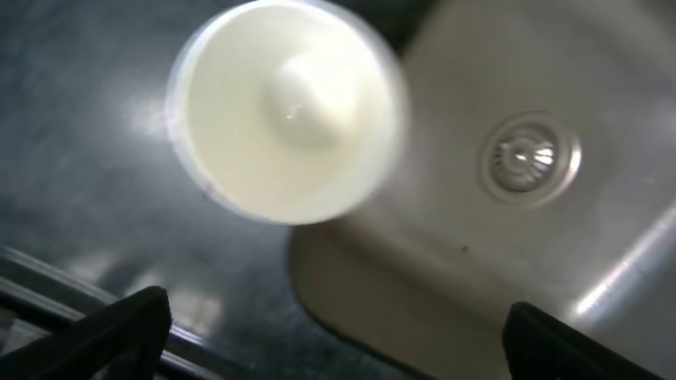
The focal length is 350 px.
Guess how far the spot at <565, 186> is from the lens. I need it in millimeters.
~299 millimeters
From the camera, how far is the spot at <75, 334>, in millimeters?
~70 millimeters
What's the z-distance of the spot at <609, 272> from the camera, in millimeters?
~326 millimeters
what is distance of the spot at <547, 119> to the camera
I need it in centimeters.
~28.2 centimeters
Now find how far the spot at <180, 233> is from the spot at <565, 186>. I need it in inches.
~12.2 inches
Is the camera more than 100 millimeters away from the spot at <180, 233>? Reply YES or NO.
YES
